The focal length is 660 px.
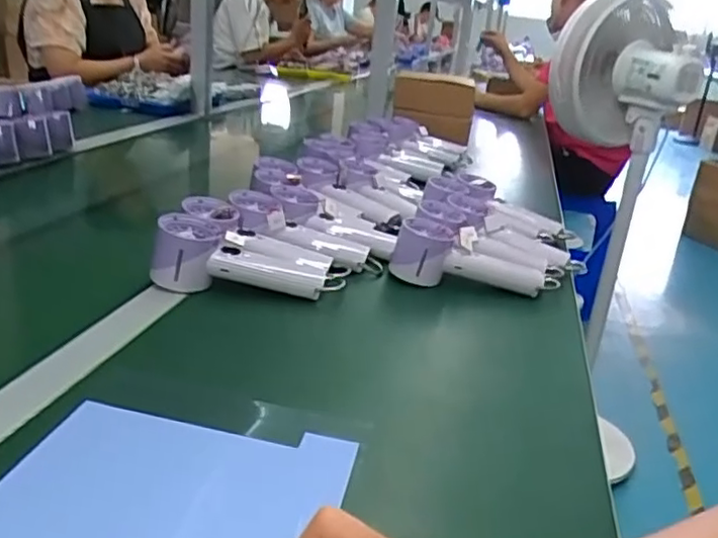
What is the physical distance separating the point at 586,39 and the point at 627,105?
0.19m

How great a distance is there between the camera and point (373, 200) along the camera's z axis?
939 mm

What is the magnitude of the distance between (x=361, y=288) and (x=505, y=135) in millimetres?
1641

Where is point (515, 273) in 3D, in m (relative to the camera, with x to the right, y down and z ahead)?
(0.183, 0.005, 0.772)

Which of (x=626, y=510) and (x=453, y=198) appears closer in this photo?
(x=453, y=198)

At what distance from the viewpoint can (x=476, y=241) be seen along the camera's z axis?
793 mm

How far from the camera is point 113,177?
169.4cm

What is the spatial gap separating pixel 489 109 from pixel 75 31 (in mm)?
1347

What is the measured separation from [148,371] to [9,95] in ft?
3.31

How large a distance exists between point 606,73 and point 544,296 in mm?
868

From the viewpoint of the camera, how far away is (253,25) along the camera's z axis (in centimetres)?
262.6

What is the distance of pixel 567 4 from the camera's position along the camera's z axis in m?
2.42

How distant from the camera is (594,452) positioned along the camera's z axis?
536 millimetres

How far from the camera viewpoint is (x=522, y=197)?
1.61 m

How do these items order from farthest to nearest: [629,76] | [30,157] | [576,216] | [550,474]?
[576,216], [629,76], [30,157], [550,474]

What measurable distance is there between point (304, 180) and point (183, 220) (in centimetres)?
25.6

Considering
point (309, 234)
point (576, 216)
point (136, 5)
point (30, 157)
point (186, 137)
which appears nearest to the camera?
point (309, 234)

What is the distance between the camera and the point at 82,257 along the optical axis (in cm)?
87.5

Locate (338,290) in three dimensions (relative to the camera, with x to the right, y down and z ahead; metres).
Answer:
(-0.021, 0.023, 0.682)

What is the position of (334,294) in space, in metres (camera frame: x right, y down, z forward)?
(-0.026, 0.027, 0.678)

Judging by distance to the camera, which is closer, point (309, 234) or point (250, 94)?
point (309, 234)

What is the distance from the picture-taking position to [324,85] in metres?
2.58

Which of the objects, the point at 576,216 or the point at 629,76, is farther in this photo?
the point at 576,216
